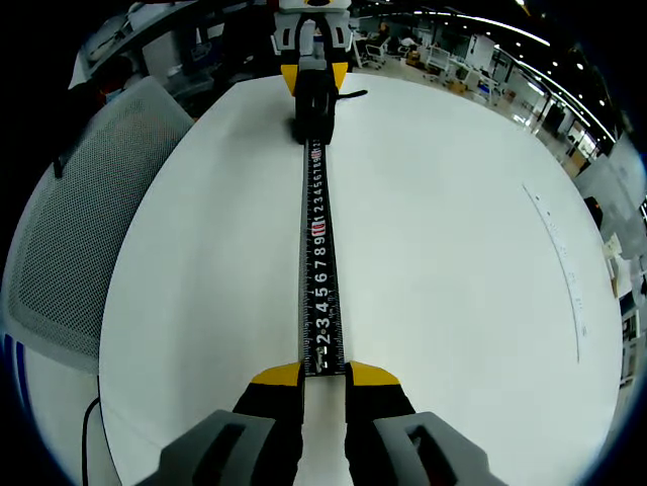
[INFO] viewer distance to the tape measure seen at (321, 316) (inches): 5.0
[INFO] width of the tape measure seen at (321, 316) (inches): 0.8
